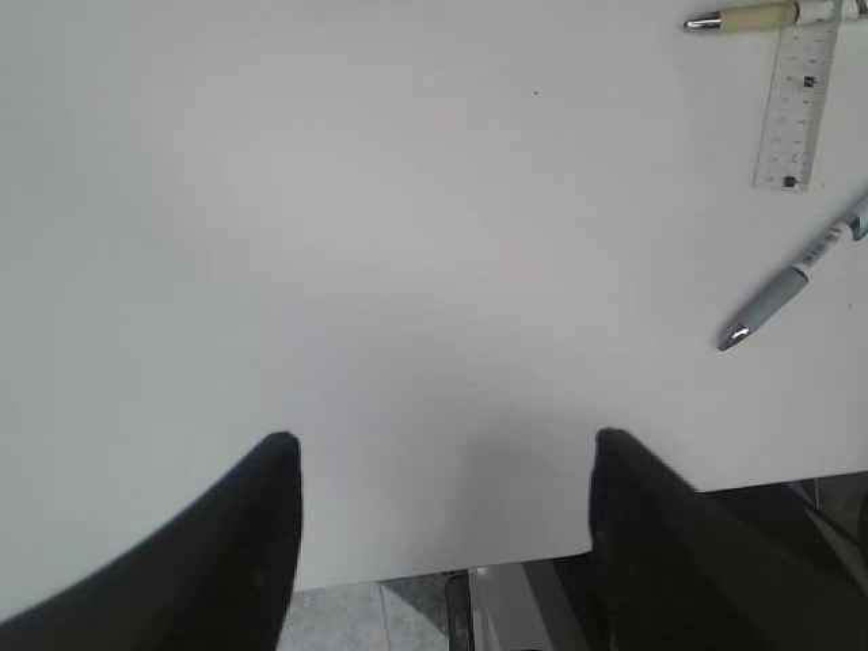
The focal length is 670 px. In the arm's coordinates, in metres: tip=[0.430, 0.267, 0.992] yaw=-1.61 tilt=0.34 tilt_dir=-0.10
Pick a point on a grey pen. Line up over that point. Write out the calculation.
Grey pen: at (851, 227)
Spot straight below the gripper: (430, 350)
Gap right in the picture ≈ 0.215 m
Gap up in the picture ≈ 0.066 m
Picture right, in the arm's axes = (cos(yaw), sin(yaw)) = (cos(-1.61), sin(-1.61)) = (-0.039, -0.999)
Picture up, in the arm's axes = (-sin(yaw), cos(yaw)) = (0.999, -0.039)
Move = gap right × picture right + gap up × picture up = 0.215 × (-0.039, -0.999) + 0.066 × (0.999, -0.039) = (0.058, -0.217) m
New position = tip + move = (0.430, 0.267) + (0.058, -0.217) = (0.488, 0.050) m
Distance to move = √(0.058² + (-0.217)²) = 0.225 m
Lined up to begin with (within 0.02 m)? 0.225 ≥ 0.02, so no
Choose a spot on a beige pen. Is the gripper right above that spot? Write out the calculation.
Beige pen: at (722, 23)
Spot straight below the gripper: (430, 350)
Gap right in the picture ≈ 0.145 m
Gap up in the picture ≈ 0.167 m
Picture right, in the arm's axes = (cos(yaw), sin(yaw)) = (cos(-1.61), sin(-1.61)) = (-0.039, -0.999)
Picture up, in the arm's axes = (-sin(yaw), cos(yaw)) = (0.999, -0.039)
Move = gap right × picture right + gap up × picture up = 0.145 × (-0.039, -0.999) + 0.167 × (0.999, -0.039) = (0.161, -0.151) m
New position = tip + move = (0.430, 0.267) + (0.161, -0.151) = (0.591, 0.116) m
Distance to move = √(0.161² + (-0.151)²) = 0.221 m
Lined up (within 0.02 m)? 0.221 ≥ 0.02, so no
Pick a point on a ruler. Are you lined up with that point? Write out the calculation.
Ruler: at (806, 46)
Spot straight below the gripper: (430, 350)
Gap right in the picture ≈ 0.191 m
Gap up in the picture ≈ 0.159 m
Picture right, in the arm's axes = (cos(yaw), sin(yaw)) = (cos(-1.61), sin(-1.61)) = (-0.039, -0.999)
Picture up, in the arm's axes = (-sin(yaw), cos(yaw)) = (0.999, -0.039)
Move = gap right × picture right + gap up × picture up = 0.191 × (-0.039, -0.999) + 0.159 × (0.999, -0.039) = (0.151, -0.197) m
New position = tip + move = (0.430, 0.267) + (0.151, -0.197) = (0.581, 0.070) m
Distance to move = √(0.151² + (-0.197)²) = 0.248 m
Lined up (within 0.02 m)? 0.248 ≥ 0.02, so no
